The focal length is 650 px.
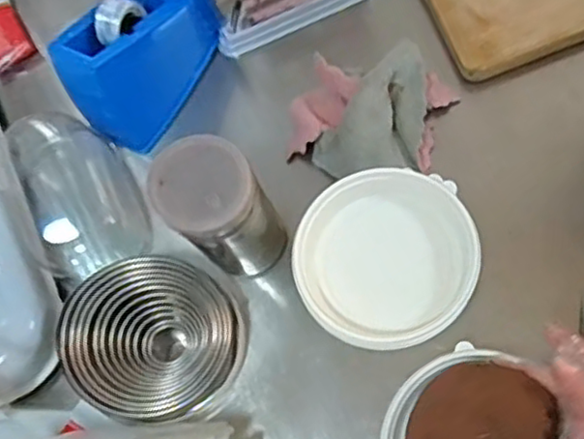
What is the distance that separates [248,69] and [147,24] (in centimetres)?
12.4

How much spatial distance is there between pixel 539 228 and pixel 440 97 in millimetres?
138

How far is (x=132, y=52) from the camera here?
0.558 metres

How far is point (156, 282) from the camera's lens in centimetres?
49.3

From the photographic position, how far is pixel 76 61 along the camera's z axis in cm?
54.7

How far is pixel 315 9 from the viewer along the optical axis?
2.017 feet

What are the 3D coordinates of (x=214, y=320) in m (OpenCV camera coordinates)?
(-0.054, 0.076, 0.493)

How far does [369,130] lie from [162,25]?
18.0 centimetres

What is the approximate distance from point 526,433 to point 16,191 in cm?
43.7

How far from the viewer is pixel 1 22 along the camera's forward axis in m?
0.664

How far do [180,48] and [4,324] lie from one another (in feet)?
0.842

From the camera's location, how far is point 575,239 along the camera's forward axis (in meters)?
0.500

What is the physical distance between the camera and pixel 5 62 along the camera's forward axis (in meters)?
0.659

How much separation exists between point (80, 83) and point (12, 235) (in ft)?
0.413

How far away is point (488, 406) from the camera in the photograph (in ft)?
1.286

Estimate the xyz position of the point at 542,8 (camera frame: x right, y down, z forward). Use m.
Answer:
(0.217, -0.181, 0.559)

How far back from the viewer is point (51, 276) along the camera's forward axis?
0.559 meters

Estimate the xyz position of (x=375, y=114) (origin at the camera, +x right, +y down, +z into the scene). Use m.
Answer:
(0.071, -0.082, 0.540)
